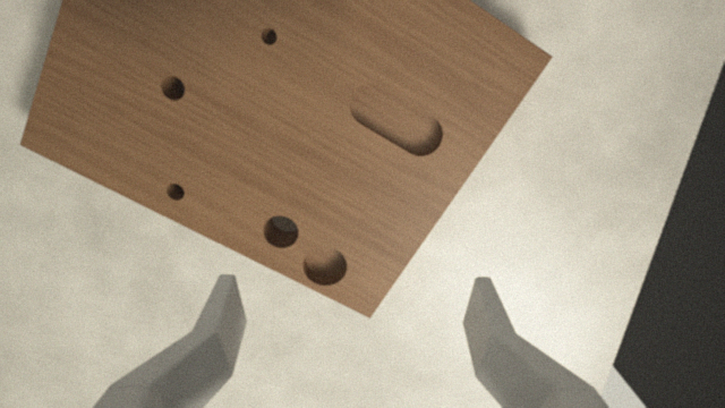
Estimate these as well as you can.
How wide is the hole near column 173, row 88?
1.2 cm
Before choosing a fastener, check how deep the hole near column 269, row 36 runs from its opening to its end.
1.2 cm
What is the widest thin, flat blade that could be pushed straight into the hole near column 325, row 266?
2.6 cm
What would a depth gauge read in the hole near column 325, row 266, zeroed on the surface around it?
1.1 cm
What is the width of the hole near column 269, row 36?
0.8 cm
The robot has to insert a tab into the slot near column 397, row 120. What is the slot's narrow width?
2.2 cm
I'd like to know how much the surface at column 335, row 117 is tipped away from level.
0 degrees
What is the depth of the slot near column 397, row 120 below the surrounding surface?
0.7 cm
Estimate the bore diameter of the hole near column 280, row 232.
2.0 cm
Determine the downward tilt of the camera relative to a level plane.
70 degrees
